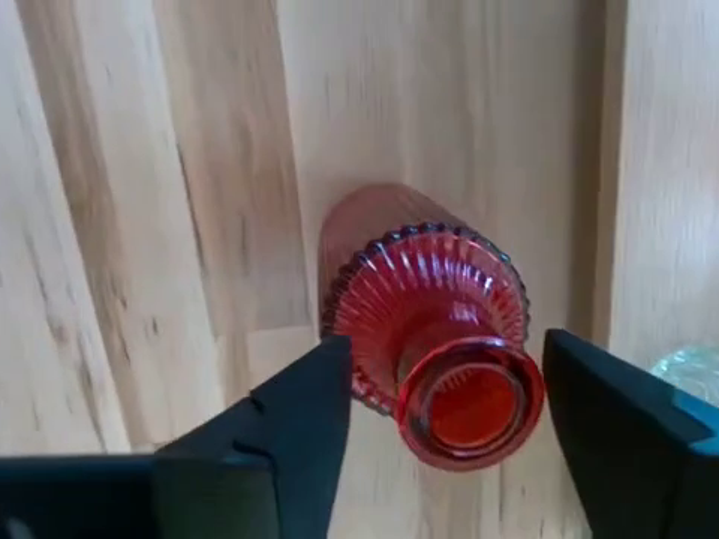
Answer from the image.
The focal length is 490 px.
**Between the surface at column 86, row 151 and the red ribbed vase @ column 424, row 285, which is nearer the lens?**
The red ribbed vase @ column 424, row 285.

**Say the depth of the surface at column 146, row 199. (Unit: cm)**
20.0cm.

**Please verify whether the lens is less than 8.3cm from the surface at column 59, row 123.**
No.

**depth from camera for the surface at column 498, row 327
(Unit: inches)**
4.4in.

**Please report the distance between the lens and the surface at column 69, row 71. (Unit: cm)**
18.5cm.

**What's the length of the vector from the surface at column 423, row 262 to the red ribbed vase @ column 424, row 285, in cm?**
0.6cm.

